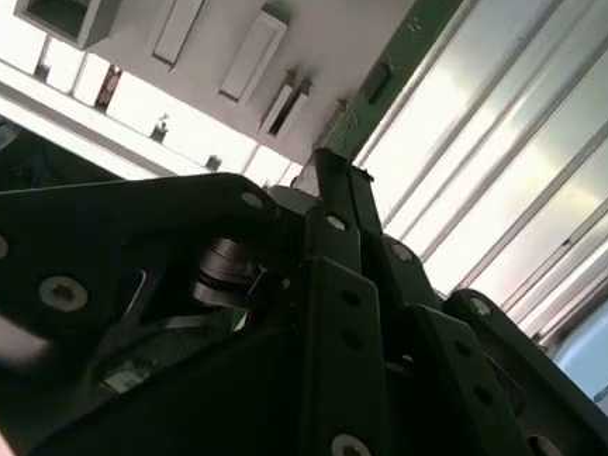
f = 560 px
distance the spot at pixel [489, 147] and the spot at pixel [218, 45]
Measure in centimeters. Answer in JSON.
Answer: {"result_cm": 17.8}
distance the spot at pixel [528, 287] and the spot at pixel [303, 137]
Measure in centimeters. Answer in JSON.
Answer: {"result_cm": 20.2}
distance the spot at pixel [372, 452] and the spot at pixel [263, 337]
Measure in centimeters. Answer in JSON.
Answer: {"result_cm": 2.6}
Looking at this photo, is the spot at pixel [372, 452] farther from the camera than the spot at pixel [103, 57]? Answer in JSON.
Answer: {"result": false}
